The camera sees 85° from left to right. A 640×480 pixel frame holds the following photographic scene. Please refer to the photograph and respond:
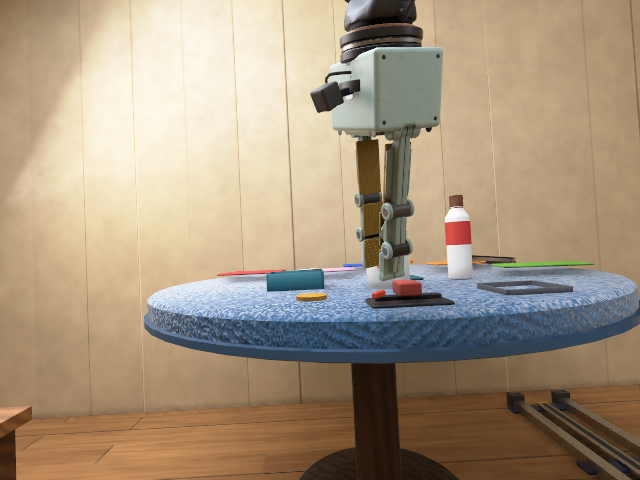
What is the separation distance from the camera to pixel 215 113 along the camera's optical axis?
189.6 cm

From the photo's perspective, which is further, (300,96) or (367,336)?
(300,96)

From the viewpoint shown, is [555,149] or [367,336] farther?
[555,149]

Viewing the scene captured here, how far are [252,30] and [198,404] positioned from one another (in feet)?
6.75

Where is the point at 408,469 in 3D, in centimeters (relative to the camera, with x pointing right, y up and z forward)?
(30.2, -78.2, 118.0)

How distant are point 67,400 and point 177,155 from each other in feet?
4.70

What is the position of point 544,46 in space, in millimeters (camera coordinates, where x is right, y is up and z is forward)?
(1256, 1083, 1937)

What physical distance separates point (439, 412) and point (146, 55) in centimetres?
241.7

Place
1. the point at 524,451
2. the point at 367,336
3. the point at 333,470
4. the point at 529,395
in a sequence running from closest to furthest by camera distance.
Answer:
the point at 367,336
the point at 333,470
the point at 524,451
the point at 529,395

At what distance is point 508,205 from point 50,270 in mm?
2512

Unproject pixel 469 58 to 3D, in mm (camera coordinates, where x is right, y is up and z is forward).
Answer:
(833, 1011, 1928)

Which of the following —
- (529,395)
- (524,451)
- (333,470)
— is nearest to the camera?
(333,470)

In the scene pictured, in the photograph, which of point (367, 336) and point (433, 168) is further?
point (433, 168)

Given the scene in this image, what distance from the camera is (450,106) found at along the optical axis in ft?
6.29

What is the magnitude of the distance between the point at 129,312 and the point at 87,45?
58.12 inches

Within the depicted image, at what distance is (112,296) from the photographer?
6.102ft

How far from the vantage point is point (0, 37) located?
1889mm

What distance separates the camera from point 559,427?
143.1 centimetres

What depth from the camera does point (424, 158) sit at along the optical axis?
1908 mm

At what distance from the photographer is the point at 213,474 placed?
129.9cm

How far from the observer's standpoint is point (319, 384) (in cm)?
186.5

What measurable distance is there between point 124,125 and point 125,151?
14.3cm

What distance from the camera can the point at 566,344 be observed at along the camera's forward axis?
0.50 meters
